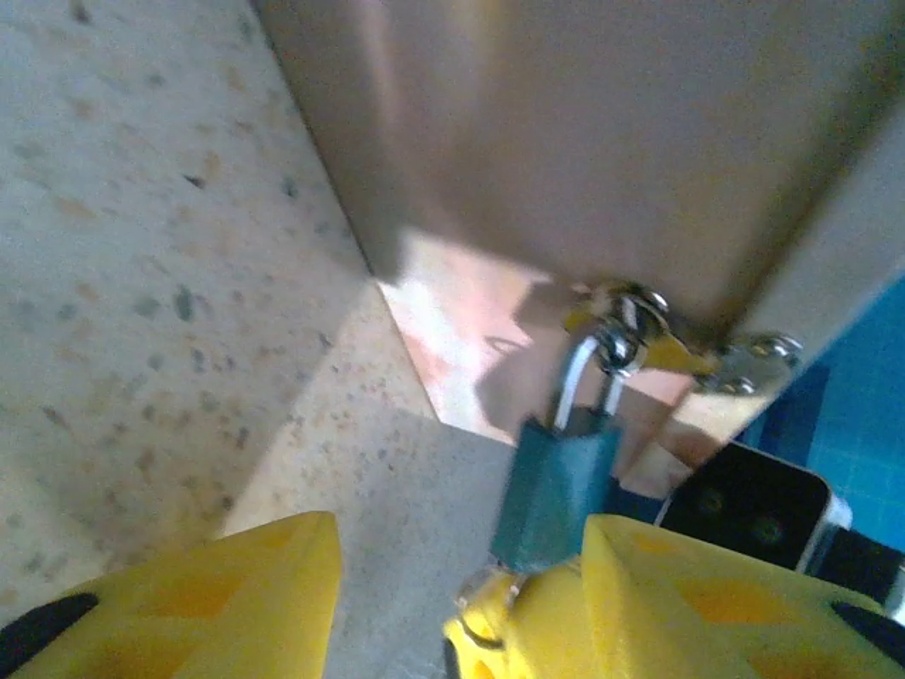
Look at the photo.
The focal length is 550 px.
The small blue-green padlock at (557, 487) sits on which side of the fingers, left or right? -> Hmm, right.
